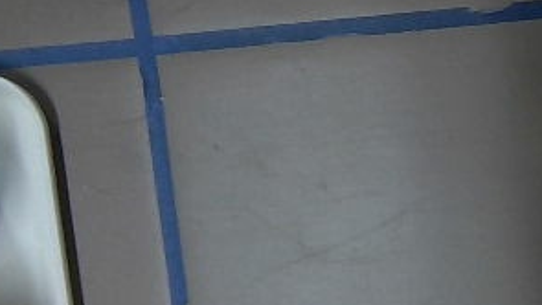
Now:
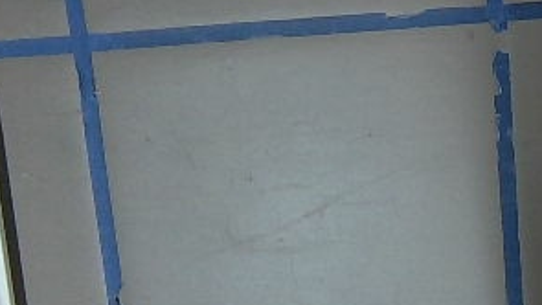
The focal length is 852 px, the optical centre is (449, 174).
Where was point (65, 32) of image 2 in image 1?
[128, 35]
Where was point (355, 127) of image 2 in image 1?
[435, 130]
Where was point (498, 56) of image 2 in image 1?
out of view
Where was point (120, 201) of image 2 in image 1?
[186, 212]
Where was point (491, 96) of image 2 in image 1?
out of view
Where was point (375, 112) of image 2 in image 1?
[456, 114]
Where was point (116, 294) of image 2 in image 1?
out of view
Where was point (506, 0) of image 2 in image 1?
out of view
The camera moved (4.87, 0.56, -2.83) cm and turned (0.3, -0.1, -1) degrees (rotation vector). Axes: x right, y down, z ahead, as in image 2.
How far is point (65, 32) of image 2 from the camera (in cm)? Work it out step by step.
In image 1: (128, 35)
Lens distortion: small
Without the rotation = (128, 35) rotated by (-0.3, 0.1, 1) degrees = (132, 34)
Shift in x = 132 - 65 = 67 px
Pixels from centre = 132 - 449 = -317 px
Depth = (focal length × move right - pixels from centre × move ahead) / shift = (852 × 4.87 - (-317) × (-2.83)) / 67 = (4149.24 - 897.11) / 67 = 3252.13 / 67 = 48.5 cm
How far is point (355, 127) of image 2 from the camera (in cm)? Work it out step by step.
In image 1: (435, 130)
Lens distortion: small
Without the rotation = (435, 130) rotated by (-0.3, 0.1, 1) degrees = (437, 134)
Shift in x = 437 - 355 = 82 px
Pixels from centre = 437 - 449 = -12 px
Depth = (focal length × move right - pixels from centre × move ahead) / shift = (852 × 4.87 - (-12) × (-2.83)) / 82 = (4149.24 - 33.96) / 82 = 4115.28 / 82 = 50.2 cm
